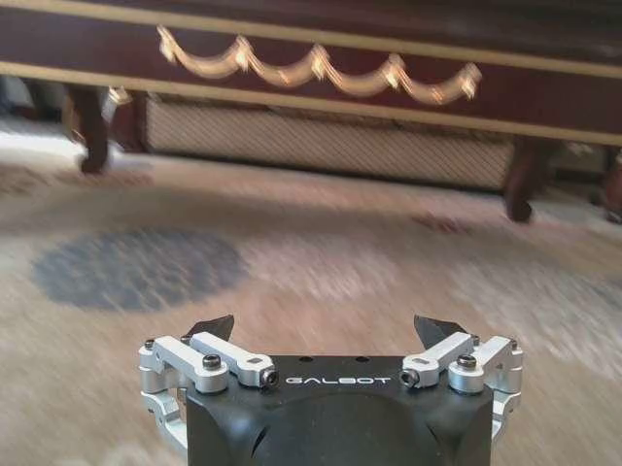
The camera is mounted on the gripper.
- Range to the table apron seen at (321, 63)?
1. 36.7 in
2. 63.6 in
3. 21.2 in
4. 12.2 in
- 3. 21.2 in
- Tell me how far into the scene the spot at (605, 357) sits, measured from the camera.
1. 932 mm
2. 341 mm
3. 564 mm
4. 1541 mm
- 3. 564 mm
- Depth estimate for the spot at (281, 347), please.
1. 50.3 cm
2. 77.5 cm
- 1. 50.3 cm
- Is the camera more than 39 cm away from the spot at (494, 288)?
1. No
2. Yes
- 2. Yes
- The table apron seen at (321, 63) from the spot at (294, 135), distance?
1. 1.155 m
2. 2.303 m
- 1. 1.155 m
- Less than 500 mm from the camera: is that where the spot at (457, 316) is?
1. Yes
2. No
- 2. No
